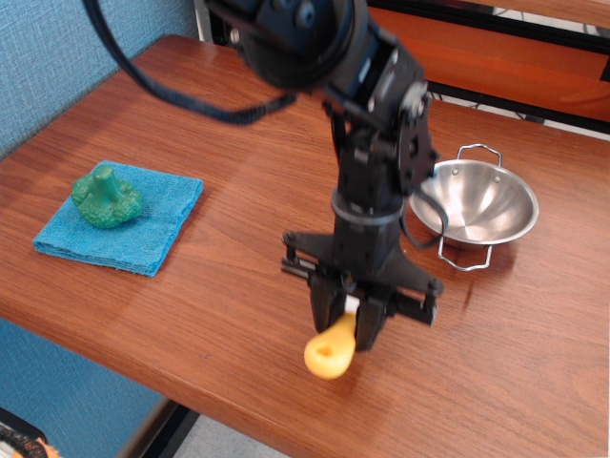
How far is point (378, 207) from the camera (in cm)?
30.3
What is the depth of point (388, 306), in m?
0.341
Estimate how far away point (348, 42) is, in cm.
19.8
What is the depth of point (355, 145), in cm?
29.8
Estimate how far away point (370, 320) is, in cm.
35.2
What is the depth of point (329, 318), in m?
0.373
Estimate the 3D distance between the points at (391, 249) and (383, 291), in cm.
2.6
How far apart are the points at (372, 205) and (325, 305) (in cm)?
8.8
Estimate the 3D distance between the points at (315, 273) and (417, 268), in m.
0.063
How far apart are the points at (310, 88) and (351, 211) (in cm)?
11.5
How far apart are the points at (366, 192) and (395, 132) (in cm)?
4.4
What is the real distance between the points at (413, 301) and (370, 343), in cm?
4.2
